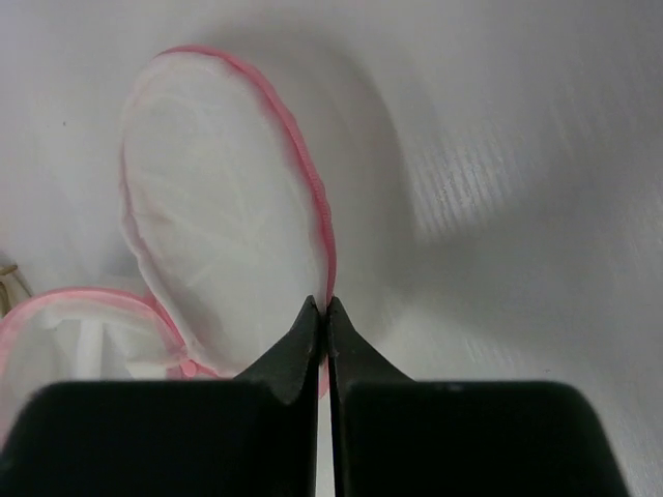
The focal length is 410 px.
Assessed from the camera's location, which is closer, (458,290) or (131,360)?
(458,290)

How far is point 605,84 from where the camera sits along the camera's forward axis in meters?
0.10

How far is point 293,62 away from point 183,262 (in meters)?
0.12

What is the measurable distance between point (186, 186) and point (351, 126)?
0.322 feet

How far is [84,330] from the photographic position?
277 mm

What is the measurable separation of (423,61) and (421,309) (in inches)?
3.26

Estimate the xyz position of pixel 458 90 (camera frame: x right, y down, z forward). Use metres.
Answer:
(0.038, -0.046, 0.118)

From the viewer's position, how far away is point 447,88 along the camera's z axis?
11.9cm

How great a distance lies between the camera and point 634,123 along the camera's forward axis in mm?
96

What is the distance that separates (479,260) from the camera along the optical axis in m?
0.13

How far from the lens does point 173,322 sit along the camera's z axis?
9.04 inches

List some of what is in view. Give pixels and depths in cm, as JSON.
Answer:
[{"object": "lid", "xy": [224, 206], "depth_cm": 18.9}]

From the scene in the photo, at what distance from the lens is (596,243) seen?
0.356 feet

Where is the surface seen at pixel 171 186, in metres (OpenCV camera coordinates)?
(-0.081, -0.032, 0.207)

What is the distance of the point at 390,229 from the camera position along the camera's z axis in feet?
0.48

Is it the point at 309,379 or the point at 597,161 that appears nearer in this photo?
the point at 309,379

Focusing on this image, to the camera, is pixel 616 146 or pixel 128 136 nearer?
pixel 616 146

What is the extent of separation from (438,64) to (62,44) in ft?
0.81
